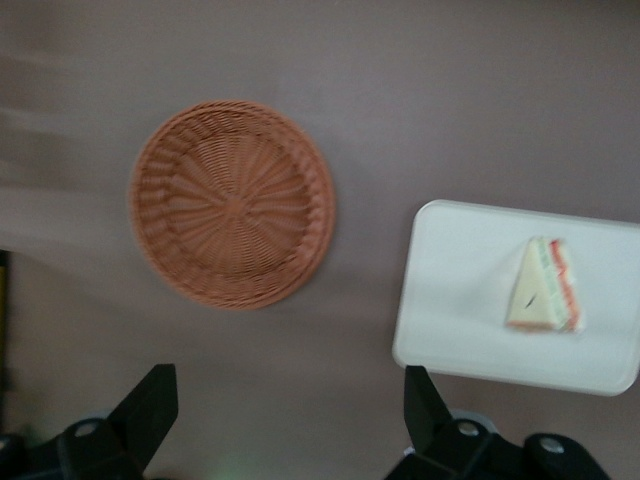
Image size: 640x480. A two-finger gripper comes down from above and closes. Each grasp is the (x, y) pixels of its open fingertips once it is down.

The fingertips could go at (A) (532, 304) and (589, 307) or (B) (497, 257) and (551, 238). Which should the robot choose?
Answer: A

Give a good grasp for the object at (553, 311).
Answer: [[551, 341], [581, 288]]

